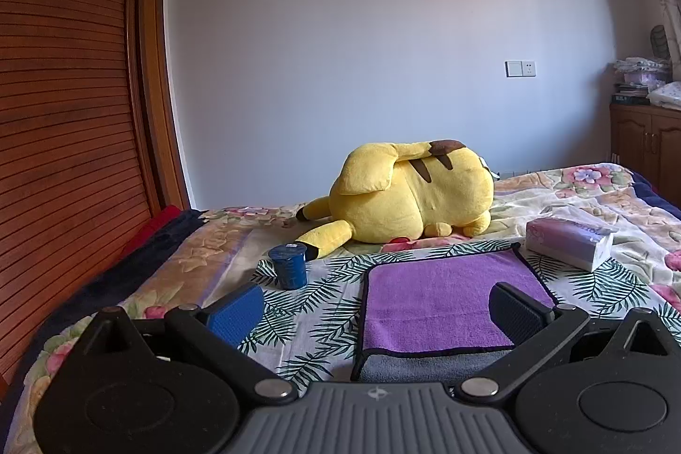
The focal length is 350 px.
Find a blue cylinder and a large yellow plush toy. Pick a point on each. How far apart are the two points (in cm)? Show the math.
Blue cylinder: at (287, 257), depth ~ 58.5 cm
Large yellow plush toy: at (389, 191), depth ~ 78.6 cm
Offset in the image plane ~ 21.7 cm
Depth offset = 78.6 - 58.5 = 20.1 cm
Straight-line distance = sqrt(offset in the image plane**2 + depth offset**2) = sqrt(21.7**2 + 20.1**2) = 29.6 cm
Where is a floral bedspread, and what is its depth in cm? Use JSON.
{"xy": [220, 257], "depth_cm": 74.0}
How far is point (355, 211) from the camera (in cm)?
77.9
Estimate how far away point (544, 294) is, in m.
0.487
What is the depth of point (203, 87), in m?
1.738
